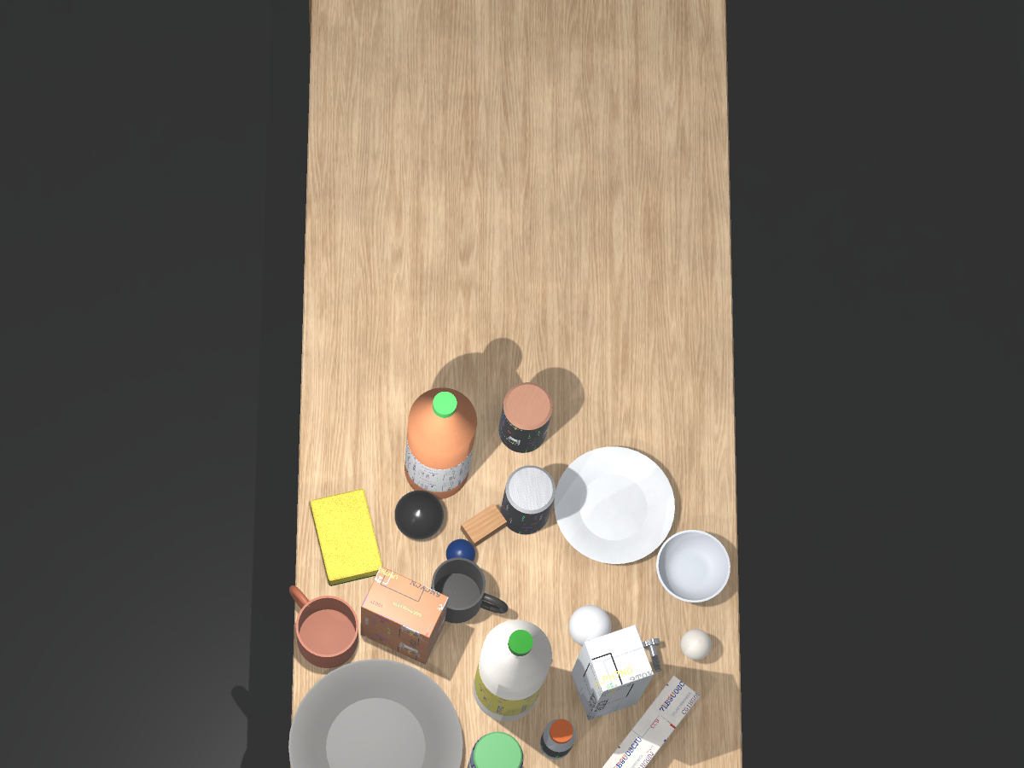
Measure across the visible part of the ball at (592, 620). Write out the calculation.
Actual size ≈ 5.5 cm
Edges: (569, 631), (607, 614)
Size in the image = √((607 − 569)² + (631 − 614)²) = 42 px
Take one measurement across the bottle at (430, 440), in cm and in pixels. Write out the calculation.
Actual size ≈ 8.5 cm
Edges: (407, 437), (472, 448)
Size in the image = √((472 − 407)² + (448 − 437)²) = 66 px
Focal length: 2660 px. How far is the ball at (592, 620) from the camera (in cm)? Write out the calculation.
Depth = focal length × actual size ÷ size in the image = 2660 × 5.5 ÷ 42 = 348.3 cm
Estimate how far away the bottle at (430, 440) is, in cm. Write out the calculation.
Depth = focal length × actual size ÷ size in the image = 2660 × 8.5 ÷ 66 = 342.6 cm
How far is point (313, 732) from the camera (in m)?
3.489
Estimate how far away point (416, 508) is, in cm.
352.9
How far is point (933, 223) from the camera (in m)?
4.738
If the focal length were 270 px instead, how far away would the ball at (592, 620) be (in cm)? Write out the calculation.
Depth = focal length × actual size ÷ size in the image = 270 × 5.5 ÷ 42 = 35.4 cm
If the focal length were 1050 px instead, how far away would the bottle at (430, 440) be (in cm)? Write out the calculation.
Depth = focal length × actual size ÷ size in the image = 1050 × 8.5 ÷ 66 = 135.2 cm
